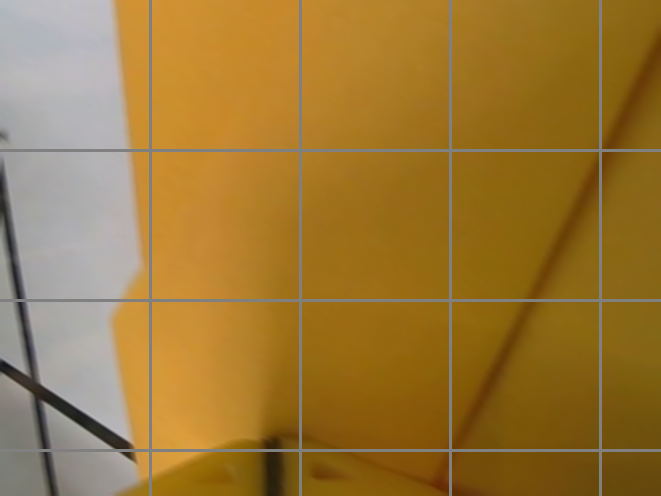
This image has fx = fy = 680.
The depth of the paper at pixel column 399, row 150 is 3 in.
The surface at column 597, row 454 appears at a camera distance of 3 in.
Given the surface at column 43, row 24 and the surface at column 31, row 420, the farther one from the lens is the surface at column 31, row 420.
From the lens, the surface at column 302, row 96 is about 3 in away.
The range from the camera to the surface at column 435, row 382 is 3 in.
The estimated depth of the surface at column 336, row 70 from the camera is 3 in.
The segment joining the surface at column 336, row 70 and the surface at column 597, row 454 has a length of 2 in.
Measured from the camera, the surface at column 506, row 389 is 3 in away.
